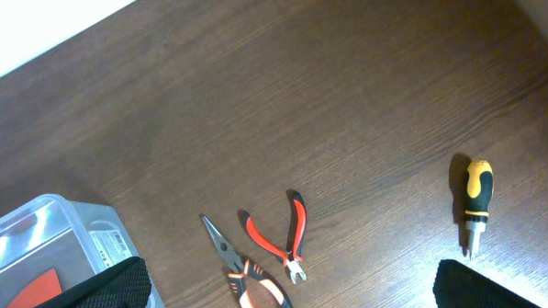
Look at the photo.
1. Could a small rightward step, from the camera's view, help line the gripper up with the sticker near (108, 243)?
no
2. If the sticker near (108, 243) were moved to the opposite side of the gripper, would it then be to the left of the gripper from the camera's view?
no
